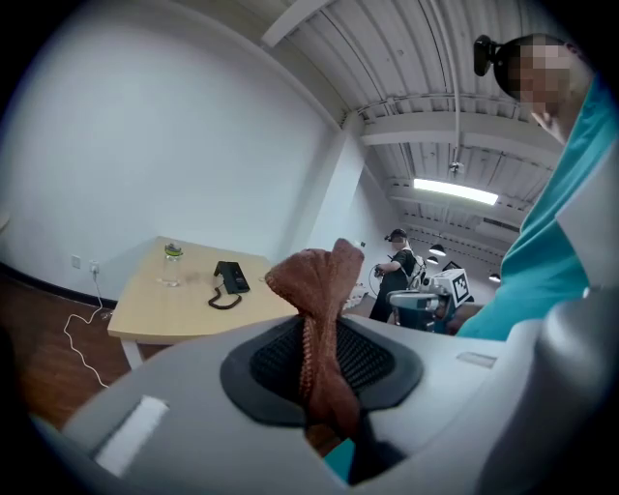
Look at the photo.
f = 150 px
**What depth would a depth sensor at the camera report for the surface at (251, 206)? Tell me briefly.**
Its depth is about 127.7 cm.

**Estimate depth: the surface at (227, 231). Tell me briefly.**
Roughly 119.7 cm.

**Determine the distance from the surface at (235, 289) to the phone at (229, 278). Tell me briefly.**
Looks like 6.3 cm.

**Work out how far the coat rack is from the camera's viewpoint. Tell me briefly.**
No coat rack in view, so I can't say.

